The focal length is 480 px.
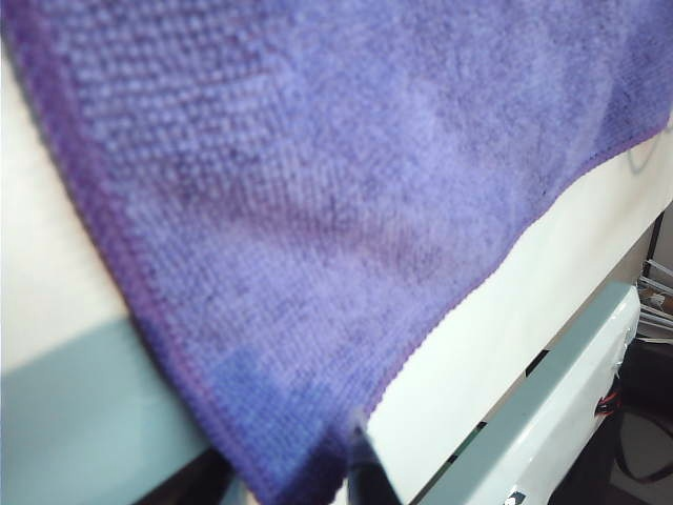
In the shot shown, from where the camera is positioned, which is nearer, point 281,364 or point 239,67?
point 239,67

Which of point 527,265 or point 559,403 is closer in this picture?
point 527,265

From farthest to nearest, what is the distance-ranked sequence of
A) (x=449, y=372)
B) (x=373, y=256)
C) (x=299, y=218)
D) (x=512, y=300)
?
(x=512, y=300)
(x=449, y=372)
(x=373, y=256)
(x=299, y=218)

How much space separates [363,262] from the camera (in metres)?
0.111

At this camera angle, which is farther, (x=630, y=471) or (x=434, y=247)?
(x=630, y=471)

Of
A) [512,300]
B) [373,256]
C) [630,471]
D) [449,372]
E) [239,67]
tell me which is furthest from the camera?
[630,471]

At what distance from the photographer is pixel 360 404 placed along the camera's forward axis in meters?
0.122

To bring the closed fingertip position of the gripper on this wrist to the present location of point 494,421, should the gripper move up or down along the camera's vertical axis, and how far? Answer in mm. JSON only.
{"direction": "down", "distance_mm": 71}

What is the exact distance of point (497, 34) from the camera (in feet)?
0.419

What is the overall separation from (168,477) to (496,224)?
0.113 metres

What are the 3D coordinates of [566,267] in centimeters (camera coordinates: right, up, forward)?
(11.1, -0.7, 24.2)

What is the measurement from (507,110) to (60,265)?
4.84 inches

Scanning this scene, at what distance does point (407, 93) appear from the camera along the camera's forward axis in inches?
4.11

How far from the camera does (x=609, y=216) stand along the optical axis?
275 millimetres

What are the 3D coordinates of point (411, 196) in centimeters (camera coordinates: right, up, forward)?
(1.5, 1.3, 10.9)

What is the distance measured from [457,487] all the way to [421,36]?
249 millimetres

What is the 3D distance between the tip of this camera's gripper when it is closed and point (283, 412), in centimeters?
0.9

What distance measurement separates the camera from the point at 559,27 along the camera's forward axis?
148mm

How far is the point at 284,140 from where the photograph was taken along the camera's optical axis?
7.8 centimetres

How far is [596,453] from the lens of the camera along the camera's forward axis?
1.468ft

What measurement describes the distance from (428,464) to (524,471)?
0.513ft

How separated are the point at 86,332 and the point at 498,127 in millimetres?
119

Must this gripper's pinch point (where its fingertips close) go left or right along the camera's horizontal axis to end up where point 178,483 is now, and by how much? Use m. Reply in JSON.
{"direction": "left", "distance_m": 0.023}

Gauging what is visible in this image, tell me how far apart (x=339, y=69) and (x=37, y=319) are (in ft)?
0.202

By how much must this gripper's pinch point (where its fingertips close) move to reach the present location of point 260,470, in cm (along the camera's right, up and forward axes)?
(-0.8, -0.6, 0.1)

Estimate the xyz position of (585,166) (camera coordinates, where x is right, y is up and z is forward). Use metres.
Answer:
(0.098, 0.035, 0.196)

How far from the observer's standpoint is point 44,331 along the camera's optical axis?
0.067m
